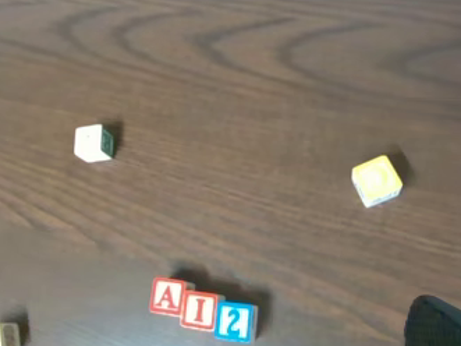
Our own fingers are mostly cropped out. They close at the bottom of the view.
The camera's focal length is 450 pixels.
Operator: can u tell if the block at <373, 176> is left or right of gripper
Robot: Right
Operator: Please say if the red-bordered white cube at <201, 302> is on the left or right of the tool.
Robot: Right
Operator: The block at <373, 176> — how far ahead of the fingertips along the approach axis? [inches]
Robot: 10.4 inches
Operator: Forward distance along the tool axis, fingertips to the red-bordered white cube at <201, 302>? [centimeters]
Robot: 23.1 centimeters
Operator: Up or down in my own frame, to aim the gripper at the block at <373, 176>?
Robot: Down
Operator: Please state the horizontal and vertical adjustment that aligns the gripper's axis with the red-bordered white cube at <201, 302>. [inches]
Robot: Right by 0.7 inches, down by 7.6 inches
